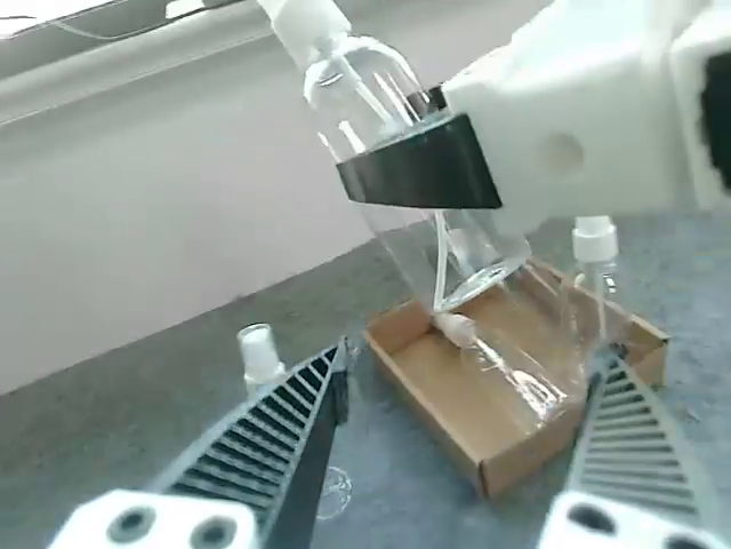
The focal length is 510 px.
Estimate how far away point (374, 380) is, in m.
0.409
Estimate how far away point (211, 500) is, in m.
0.083
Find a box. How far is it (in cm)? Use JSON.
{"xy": [548, 452], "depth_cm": 31.8}
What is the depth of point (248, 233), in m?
0.530
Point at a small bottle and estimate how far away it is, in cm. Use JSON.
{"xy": [259, 358], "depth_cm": 26.8}
